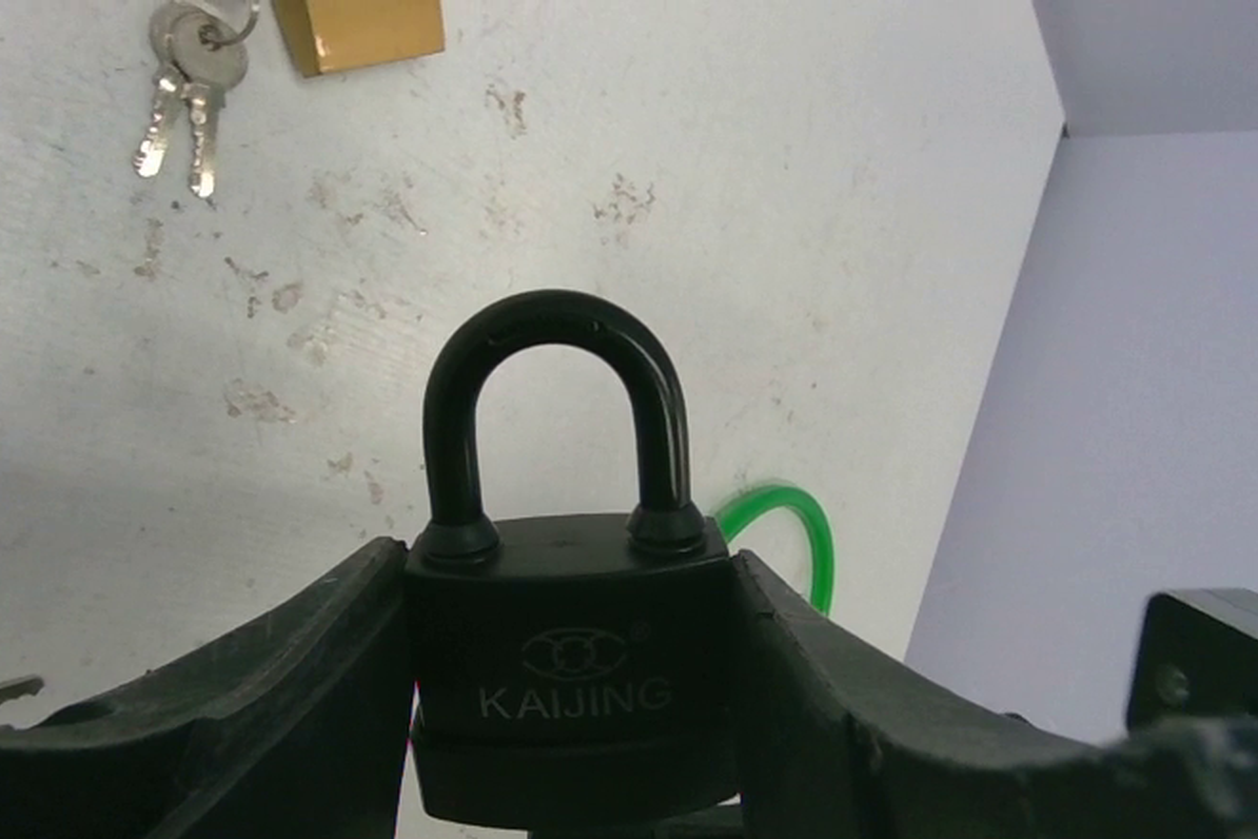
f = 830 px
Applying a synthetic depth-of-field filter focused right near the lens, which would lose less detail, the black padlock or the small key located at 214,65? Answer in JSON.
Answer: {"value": "the black padlock"}
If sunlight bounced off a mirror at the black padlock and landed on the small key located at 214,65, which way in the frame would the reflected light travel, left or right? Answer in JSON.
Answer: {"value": "left"}
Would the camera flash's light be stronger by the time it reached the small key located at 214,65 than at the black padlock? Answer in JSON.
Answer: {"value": "no"}
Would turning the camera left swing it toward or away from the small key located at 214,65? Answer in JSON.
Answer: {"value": "toward"}
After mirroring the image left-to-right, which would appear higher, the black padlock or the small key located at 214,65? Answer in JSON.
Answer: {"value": "the small key"}
